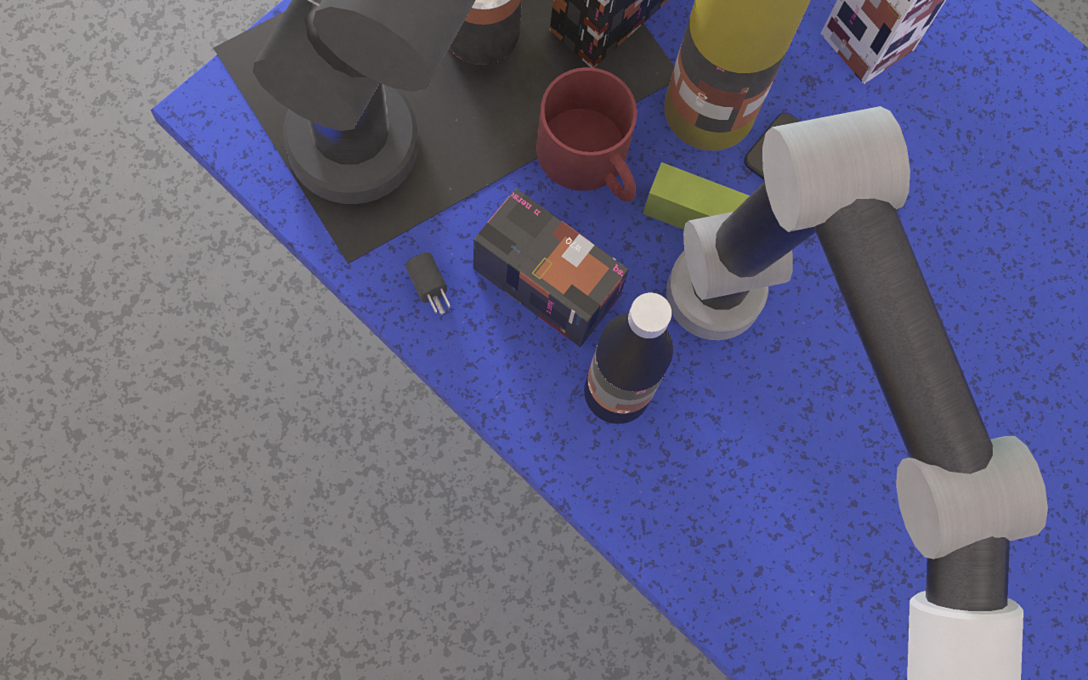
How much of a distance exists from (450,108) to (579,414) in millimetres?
319

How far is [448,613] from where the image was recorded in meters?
1.820

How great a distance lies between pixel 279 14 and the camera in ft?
4.299

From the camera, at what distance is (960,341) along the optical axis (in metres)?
1.255

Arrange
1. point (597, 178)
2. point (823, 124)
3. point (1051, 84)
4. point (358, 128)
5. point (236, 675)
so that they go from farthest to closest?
1. point (236, 675)
2. point (1051, 84)
3. point (597, 178)
4. point (358, 128)
5. point (823, 124)

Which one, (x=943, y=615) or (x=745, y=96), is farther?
(x=745, y=96)

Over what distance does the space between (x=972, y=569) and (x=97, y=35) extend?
1.605 m

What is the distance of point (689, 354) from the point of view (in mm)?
1237

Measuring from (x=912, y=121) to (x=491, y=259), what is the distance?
44.3 cm

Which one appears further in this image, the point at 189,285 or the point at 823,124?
the point at 189,285

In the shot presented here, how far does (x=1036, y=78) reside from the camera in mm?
1338

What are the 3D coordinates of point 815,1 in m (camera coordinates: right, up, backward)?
(0.268, 0.334, -1.349)

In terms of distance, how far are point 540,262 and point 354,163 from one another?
20.0 centimetres

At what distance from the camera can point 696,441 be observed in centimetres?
121.4

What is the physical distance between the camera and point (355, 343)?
1.919m

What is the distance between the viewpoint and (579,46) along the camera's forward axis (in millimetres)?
1297

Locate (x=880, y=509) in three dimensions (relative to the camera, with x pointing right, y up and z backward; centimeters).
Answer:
(29.6, -14.9, -120.5)
